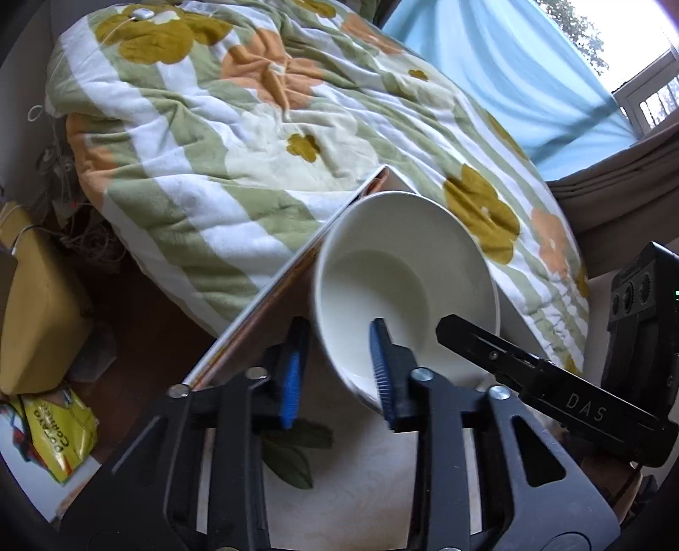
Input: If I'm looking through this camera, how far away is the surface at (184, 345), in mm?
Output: About 665 mm
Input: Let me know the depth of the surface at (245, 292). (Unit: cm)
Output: About 36.2 cm
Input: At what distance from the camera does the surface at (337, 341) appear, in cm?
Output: About 14.4 cm
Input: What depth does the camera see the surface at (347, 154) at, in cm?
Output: About 45.8 cm
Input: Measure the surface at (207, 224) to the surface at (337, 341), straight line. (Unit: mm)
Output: About 290 mm
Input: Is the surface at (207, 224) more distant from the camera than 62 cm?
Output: No
